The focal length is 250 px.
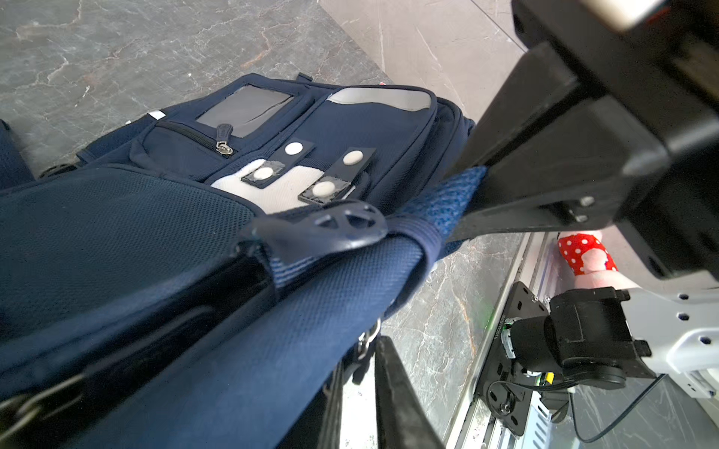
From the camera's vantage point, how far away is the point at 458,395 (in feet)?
1.00

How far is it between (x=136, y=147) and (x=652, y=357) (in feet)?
1.64

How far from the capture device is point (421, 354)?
31.1 centimetres

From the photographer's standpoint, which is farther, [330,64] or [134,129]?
[330,64]

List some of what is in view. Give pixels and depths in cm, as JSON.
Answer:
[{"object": "closed zip pocket", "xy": [224, 146], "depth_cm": 24.4}]

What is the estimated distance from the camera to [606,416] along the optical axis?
376 millimetres

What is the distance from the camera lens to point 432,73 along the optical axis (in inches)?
22.27

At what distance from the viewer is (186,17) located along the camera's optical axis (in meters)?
0.41

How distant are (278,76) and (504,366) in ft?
1.76

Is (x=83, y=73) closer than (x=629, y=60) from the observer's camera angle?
No

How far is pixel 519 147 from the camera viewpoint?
79 mm

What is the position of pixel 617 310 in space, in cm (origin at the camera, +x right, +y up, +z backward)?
(25.8, -9.1, -24.9)

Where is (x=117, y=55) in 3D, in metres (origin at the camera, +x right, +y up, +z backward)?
(-0.317, 0.194, -0.329)

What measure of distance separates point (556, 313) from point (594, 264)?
0.23 m

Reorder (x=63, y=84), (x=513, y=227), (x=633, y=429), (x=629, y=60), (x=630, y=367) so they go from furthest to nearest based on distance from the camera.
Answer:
(x=633, y=429) → (x=63, y=84) → (x=630, y=367) → (x=513, y=227) → (x=629, y=60)

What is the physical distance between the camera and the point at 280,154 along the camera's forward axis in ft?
0.73

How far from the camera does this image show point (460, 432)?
11.33 inches

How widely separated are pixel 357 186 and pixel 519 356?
0.34m
